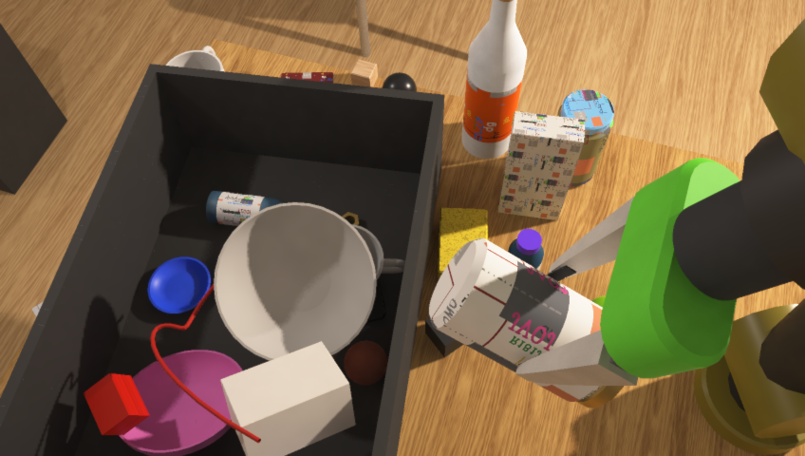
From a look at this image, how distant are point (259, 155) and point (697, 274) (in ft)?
2.637

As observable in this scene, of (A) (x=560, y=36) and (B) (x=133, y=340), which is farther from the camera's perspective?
(A) (x=560, y=36)

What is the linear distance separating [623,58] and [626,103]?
0.571 ft

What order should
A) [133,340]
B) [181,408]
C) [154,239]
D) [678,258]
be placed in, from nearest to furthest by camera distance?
1. [678,258]
2. [181,408]
3. [133,340]
4. [154,239]

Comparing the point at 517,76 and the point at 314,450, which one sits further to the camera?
the point at 517,76

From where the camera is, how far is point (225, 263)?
80.1cm

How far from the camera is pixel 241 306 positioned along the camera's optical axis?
818mm

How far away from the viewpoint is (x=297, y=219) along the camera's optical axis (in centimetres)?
82.4

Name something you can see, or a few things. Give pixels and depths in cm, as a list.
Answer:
- box (290, 402): 69.7 cm
- block (116, 404): 76.5 cm

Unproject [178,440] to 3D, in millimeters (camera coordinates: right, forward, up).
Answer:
(-264, 824, -250)

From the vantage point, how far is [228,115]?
0.993 m

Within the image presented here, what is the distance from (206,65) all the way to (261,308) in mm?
444

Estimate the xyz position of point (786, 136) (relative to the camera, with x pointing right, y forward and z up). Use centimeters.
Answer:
(16.8, 30.6, 4.0)

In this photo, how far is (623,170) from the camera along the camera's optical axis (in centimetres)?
104.3

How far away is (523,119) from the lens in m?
0.861

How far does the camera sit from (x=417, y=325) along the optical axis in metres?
0.927

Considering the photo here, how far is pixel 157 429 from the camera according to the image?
2.751ft

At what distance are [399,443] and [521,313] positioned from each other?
40.2 cm
